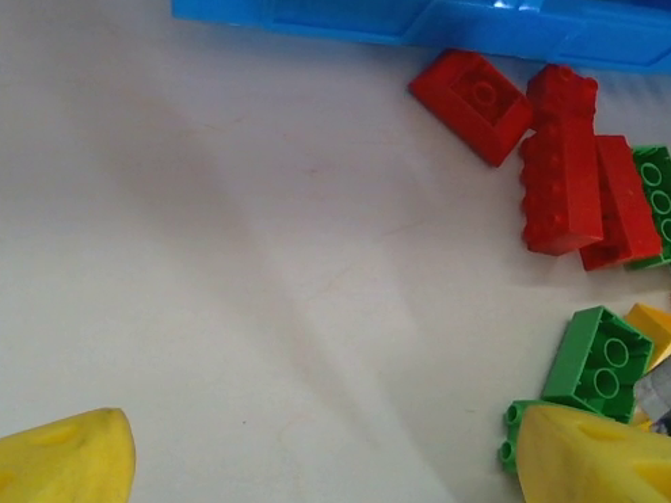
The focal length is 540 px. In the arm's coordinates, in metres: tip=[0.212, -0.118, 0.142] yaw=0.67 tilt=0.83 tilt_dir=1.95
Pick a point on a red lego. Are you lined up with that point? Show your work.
Red lego: at (461, 88)
Where the gripper would land if it went straight down: (230, 428)
Offset right in the picture ≈ 0.107 m
Offset up in the picture ≈ 0.160 m
Picture right, in the arm's axes = (cos(yaw), sin(yaw)) = (cos(0.67), sin(0.67)) = (0.784, 0.621)
Picture up, in the arm's axes = (-sin(yaw), cos(yaw)) = (-0.621, 0.784)
Move = offset right × picture right + offset up × picture up = 0.107 × (0.784, 0.621) + 0.160 × (-0.621, 0.784) = (-0.015, 0.192) m
Goal = tip + move = (0.212, -0.118) + (-0.015, 0.192) = (0.197, 0.074) m
Length of the move = √((-0.015)² + 0.192²) = 0.193 m
Lined up (within 0.02 m)? 0.193 ≥ 0.02, so no
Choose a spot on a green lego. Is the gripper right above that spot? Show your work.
Green lego: at (663, 190)
Where the gripper would land if it went straight down: (230, 428)
Offset right in the picture ≈ 0.225 m
Offset up in the picture ≈ 0.119 m
Picture right, in the arm's axes = (cos(yaw), sin(yaw)) = (cos(0.67), sin(0.67)) = (0.784, 0.621)
Picture up, in the arm's axes = (-sin(yaw), cos(yaw)) = (-0.621, 0.784)
Move = offset right × picture right + offset up × picture up = 0.225 × (0.784, 0.621) + 0.119 × (-0.621, 0.784) = (0.103, 0.233) m
Goal = tip + move = (0.212, -0.118) + (0.103, 0.233) = (0.315, 0.115) m
Length of the move = √(0.103² + 0.233²) = 0.255 m
Lined up (within 0.02 m)? 0.255 ≥ 0.02, so no
